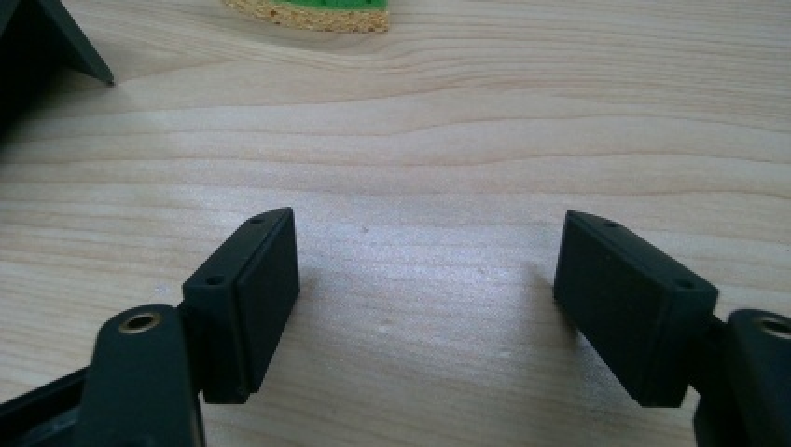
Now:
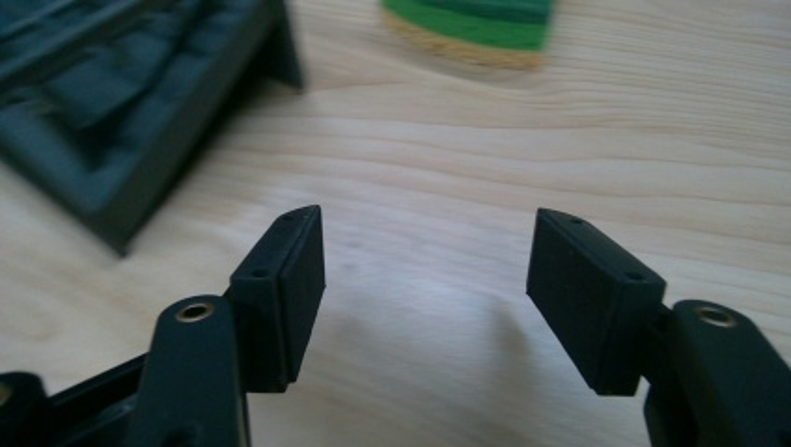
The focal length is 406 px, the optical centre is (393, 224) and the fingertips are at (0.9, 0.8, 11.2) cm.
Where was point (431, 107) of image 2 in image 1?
[266, 85]
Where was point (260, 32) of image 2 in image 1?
[10, 11]
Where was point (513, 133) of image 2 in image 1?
[359, 105]
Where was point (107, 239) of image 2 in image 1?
out of view
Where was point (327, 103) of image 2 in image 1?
[143, 93]
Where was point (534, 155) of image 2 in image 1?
[382, 128]
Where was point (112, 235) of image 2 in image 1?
out of view
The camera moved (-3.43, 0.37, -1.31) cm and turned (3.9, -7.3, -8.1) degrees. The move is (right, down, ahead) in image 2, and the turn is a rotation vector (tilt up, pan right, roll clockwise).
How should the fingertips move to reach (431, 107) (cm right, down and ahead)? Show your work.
Match in image 1: (266, 85)
Lens distortion: small
With the camera's turn undone = (266, 85) rotated by (-3.9, 7.3, 8.1) degrees = (341, 106)
Disparity in x = 341 − 431 = -90 px
Pixels from centre = 341 − 393 = -52 px
Depth = (focal length × move right − pixels from centre × move ahead) ÷ disparity = (406 × (-3.43) − (-52) × (-1.31)) ÷ (-90) = (-1392.58 − 68.12) ÷ (-90) = -1460.7 ÷ (-90) = 16.2 cm
Right of the camera = (x − centre x) × depth ÷ focal length = (431 − 393) × 16.2 ÷ 406 = 1.5 cm
Down from the camera = (y − centre y) × depth ÷ focal length = (107 − 224) × 16.2 ÷ 406 = -4.7 cm
Offset = (right, down, depth) − fingertips = (1.5, -4.7, 16.2) − (0.9, 0.8, 11.2) = (0.6, -5.5, 5.0) cm
Would the fingertips close on that exact spot? no
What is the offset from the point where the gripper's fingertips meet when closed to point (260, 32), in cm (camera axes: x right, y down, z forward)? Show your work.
Match in image 1: (10, 11)
Lens distortion: small
With the camera's turn undone = (10, 11) rotated by (-3.9, 7.3, 8.1) degrees = (134, 22)
Disparity in x = 134 − 260 = -126 px
Pixels from centre = 134 − 393 = -259 px
Depth = (focal length × move right − pixels from centre × move ahead) ÷ disparity = (406 × (-3.43) − (-259) × (-1.31)) ÷ (-126) = (-1392.58 − 339.29) ÷ (-126) = -1731.87 ÷ (-126) = 13.7 cm
Right of the camera = (x − centre x) × depth ÷ focal length = (260 − 393) × 13.7 ÷ 406 = -4.5 cm
Down from the camera = (y − centre y) × depth ÷ focal length = (32 − 224) × 13.7 ÷ 406 = -6.5 cm
Offset = (right, down, depth) − fingertips = (-4.5, -6.5, 13.7) − (0.9, 0.8, 11.2) = (-5.4, -7.3, 2.5) cm
Would the fingertips close on that exact spot? no
